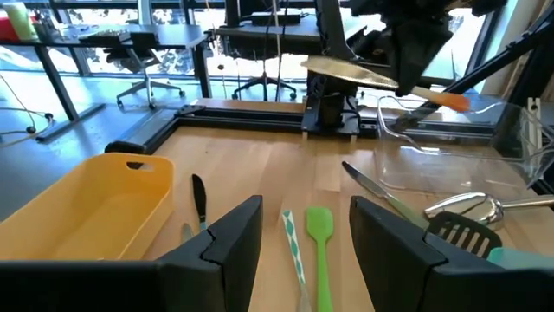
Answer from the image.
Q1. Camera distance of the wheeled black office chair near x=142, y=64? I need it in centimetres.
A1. It's 262cm away.

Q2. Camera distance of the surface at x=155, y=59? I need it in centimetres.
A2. It's 271cm away.

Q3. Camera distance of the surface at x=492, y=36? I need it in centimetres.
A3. It's 286cm away.

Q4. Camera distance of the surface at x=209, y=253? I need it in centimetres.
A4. It's 6cm away.

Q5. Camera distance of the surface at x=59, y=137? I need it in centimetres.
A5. It's 232cm away.

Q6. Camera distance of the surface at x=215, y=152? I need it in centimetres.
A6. It's 59cm away.

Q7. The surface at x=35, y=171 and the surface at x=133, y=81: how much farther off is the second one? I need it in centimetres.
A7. 145cm farther.

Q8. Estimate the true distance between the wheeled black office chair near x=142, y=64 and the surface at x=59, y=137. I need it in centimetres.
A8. Close to 95cm.

